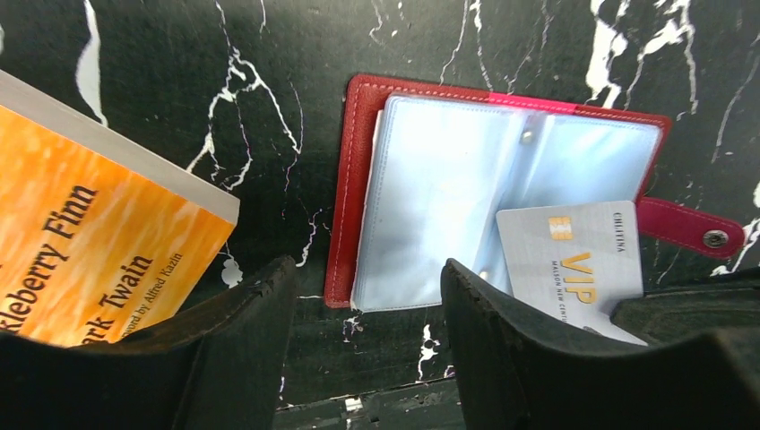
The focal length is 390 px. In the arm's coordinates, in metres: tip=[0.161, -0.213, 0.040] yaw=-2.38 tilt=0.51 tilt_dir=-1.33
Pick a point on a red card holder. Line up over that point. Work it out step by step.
Red card holder: pixel (700, 232)
Spot straight below the gripper: (352, 235)
Error right in the image ≈ 0.161 m
Error up in the image ≈ -0.003 m
Image right, in the arm's axes = (cos(yaw), sin(yaw)) = (cos(-2.38), sin(-2.38)) = (-0.724, -0.690)
Image up, in the arm's axes = (-sin(yaw), cos(yaw)) = (0.690, -0.724)
Move = error right · image right + error up · image up = 0.161 · (-0.724, -0.690) + (-0.003) · (0.690, -0.724) = (-0.119, -0.109) m
New position = tip + move = (0.161, -0.213) + (-0.119, -0.109) = (0.042, -0.322) m
Distance to move = √((-0.119)² + (-0.109)²) = 0.161 m
Lined up to begin with (within 0.02 m)? 0.161 ≥ 0.02, so no
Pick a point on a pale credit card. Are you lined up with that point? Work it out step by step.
Pale credit card: pixel (571, 244)
Spot straight below the gripper: (352, 235)
Error right in the image ≈ 0.088 m
Error up in the image ≈ 0.000 m
Image right, in the arm's axes = (cos(yaw), sin(yaw)) = (cos(-2.38), sin(-2.38)) = (-0.724, -0.690)
Image up, in the arm's axes = (-sin(yaw), cos(yaw)) = (0.690, -0.724)
Move = error right · image right + error up · image up = 0.088 · (-0.724, -0.690) + 0.000 · (0.690, -0.724) = (-0.064, -0.061) m
New position = tip + move = (0.161, -0.213) + (-0.064, -0.061) = (0.097, -0.274) m
Distance to move = √((-0.064)² + (-0.061)²) = 0.088 m
Lined up (within 0.02 m)? 0.088 ≥ 0.02, so no
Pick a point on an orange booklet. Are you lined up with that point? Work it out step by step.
Orange booklet: pixel (117, 224)
Spot straight below the gripper: (352, 235)
Error right in the image ≈ -0.083 m
Error up in the image ≈ 0.025 m
Image right, in the arm's axes = (cos(yaw), sin(yaw)) = (cos(-2.38), sin(-2.38)) = (-0.724, -0.690)
Image up, in the arm's axes = (-sin(yaw), cos(yaw)) = (0.690, -0.724)
Move = error right · image right + error up · image up = -0.083 · (-0.724, -0.690) + 0.025 · (0.690, -0.724) = (0.077, 0.039) m
New position = tip + move = (0.161, -0.213) + (0.077, 0.039) = (0.238, -0.174) m
Distance to move = √(0.077² + 0.039²) = 0.086 m
Lined up (within 0.02 m)? 0.086 ≥ 0.02, so no
